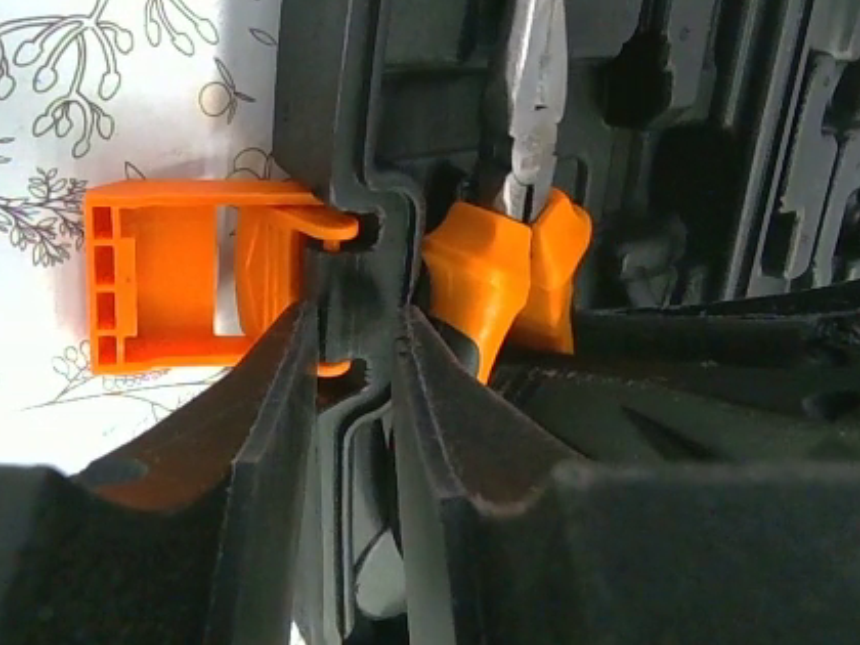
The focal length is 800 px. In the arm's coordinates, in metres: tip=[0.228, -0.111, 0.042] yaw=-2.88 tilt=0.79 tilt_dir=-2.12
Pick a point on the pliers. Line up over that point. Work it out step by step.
Pliers: pixel (502, 256)
Going straight down, the gripper lands at: (337, 309)
Offset right in the image ≈ 0.033 m
Offset up in the image ≈ 0.006 m
Image right, in the arm's axes = (cos(yaw), sin(yaw)) = (cos(-2.88), sin(-2.88)) = (-0.966, -0.259)
Image up, in the arm's axes = (-sin(yaw), cos(yaw)) = (0.259, -0.966)
Move = offset right * image right + offset up * image up = 0.033 * (-0.966, -0.259) + 0.006 * (0.259, -0.966) = (-0.030, -0.014) m
Goal = tip + move = (0.228, -0.111) + (-0.030, -0.014) = (0.198, -0.125) m
Distance to move = sqrt((-0.030)^2 + (-0.014)^2) = 0.033 m
Lined up before the move (within 0.02 m)? 0.033 >= 0.02, so no
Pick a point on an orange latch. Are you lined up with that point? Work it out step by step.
Orange latch: pixel (152, 228)
Going straight down, the gripper lands at: (337, 309)
Offset right in the image ≈ -0.026 m
Offset up in the image ≈ 0.014 m
Image right, in the arm's axes = (cos(yaw), sin(yaw)) = (cos(-2.88), sin(-2.88)) = (-0.966, -0.259)
Image up, in the arm's axes = (-sin(yaw), cos(yaw)) = (0.259, -0.966)
Move = offset right * image right + offset up * image up = -0.026 * (-0.966, -0.259) + 0.014 * (0.259, -0.966) = (0.029, -0.007) m
Goal = tip + move = (0.228, -0.111) + (0.029, -0.007) = (0.257, -0.118) m
Distance to move = sqrt(0.029^2 + (-0.007)^2) = 0.030 m
Lined up (within 0.02 m)? 0.030 >= 0.02, so no
